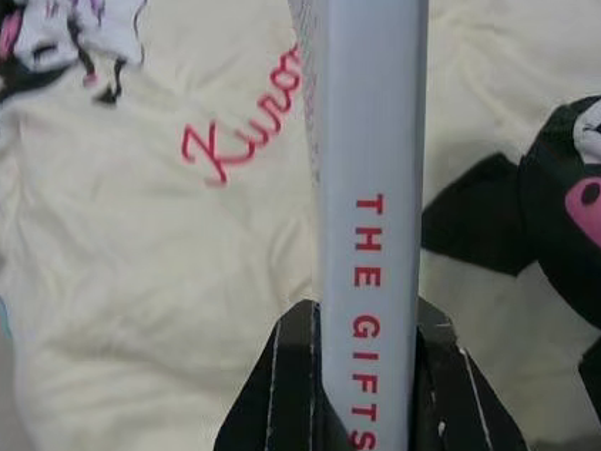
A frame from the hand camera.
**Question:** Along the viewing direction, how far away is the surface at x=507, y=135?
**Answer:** The camera sees the surface at x=507, y=135 at a depth of 31.3 centimetres.

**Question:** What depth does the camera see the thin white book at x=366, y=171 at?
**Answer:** Relative to the camera, the thin white book at x=366, y=171 sits at a depth of 7.2 centimetres.

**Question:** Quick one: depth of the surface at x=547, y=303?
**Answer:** The camera is separated from the surface at x=547, y=303 by 28.5 centimetres.

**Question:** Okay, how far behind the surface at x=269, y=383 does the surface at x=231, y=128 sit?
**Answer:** The front-to-back separation from the surface at x=269, y=383 back to the surface at x=231, y=128 is 28.8 centimetres.

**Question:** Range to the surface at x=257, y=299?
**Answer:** The camera is separated from the surface at x=257, y=299 by 31.3 centimetres.

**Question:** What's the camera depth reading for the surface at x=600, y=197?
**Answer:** In camera coordinates, the surface at x=600, y=197 has a depth of 29.0 centimetres.

